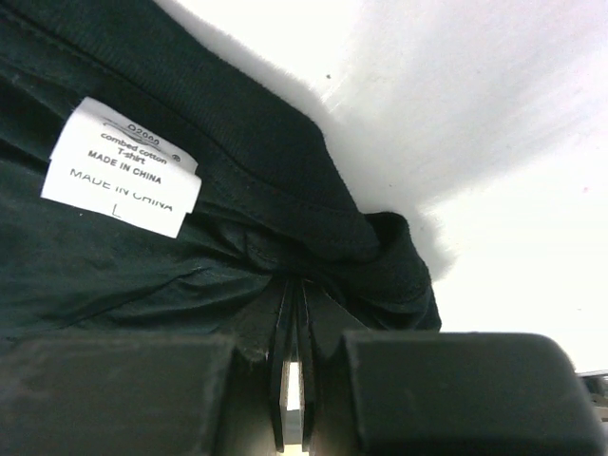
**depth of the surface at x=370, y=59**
8 cm

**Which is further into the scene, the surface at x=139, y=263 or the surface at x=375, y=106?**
the surface at x=139, y=263

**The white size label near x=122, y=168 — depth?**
7 cm

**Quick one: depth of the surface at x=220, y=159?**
9 cm

